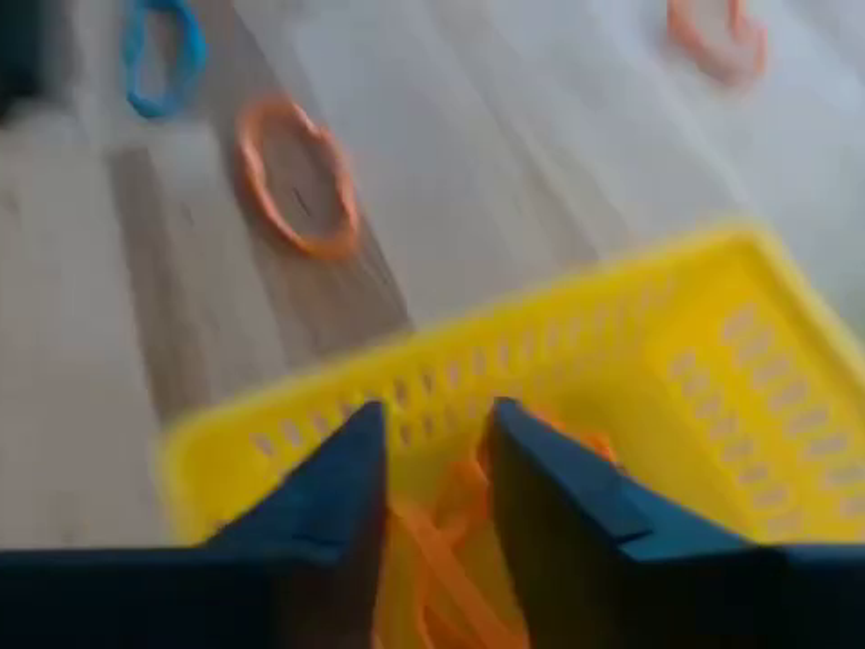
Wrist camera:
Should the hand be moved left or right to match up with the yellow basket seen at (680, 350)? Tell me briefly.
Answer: Right, no doubt.
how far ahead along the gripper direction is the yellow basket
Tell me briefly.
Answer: 2.4in.
